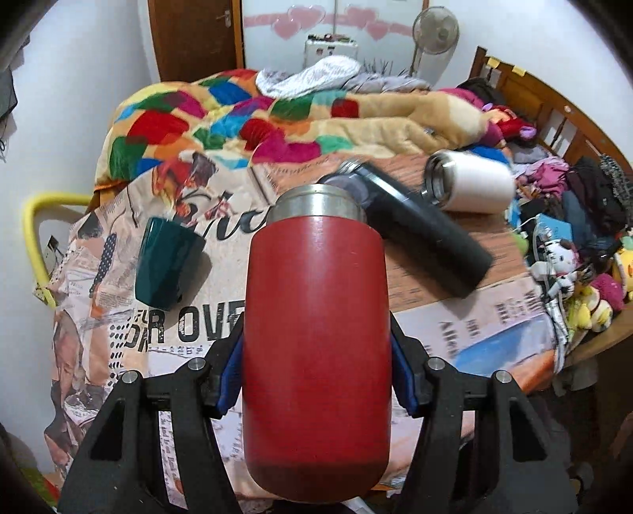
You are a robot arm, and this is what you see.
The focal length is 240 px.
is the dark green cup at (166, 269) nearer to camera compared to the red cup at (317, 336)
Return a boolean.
false
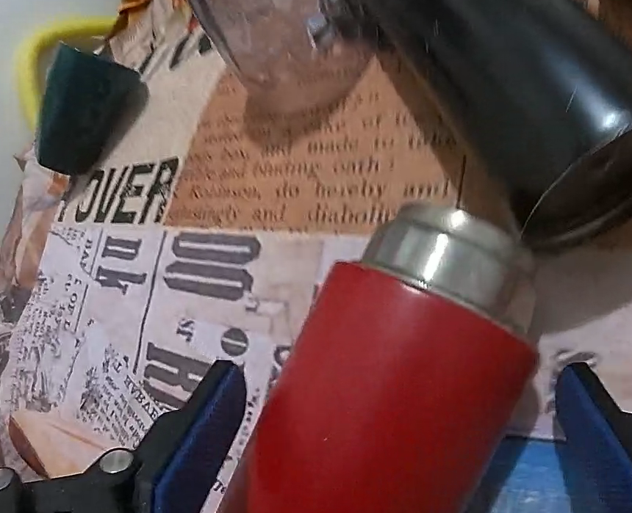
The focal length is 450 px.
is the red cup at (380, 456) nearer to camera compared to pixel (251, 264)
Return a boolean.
true
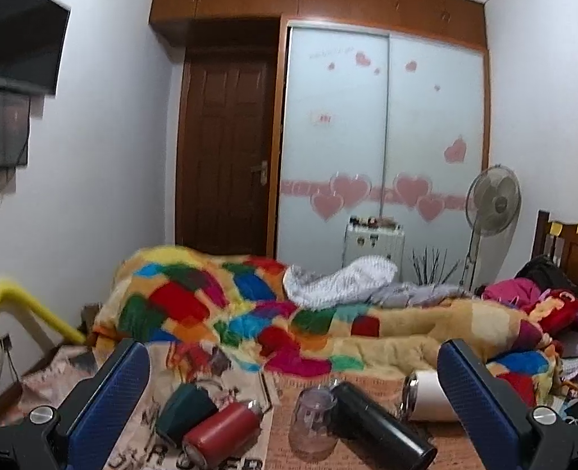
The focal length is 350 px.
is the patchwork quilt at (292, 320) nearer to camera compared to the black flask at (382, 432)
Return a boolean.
false
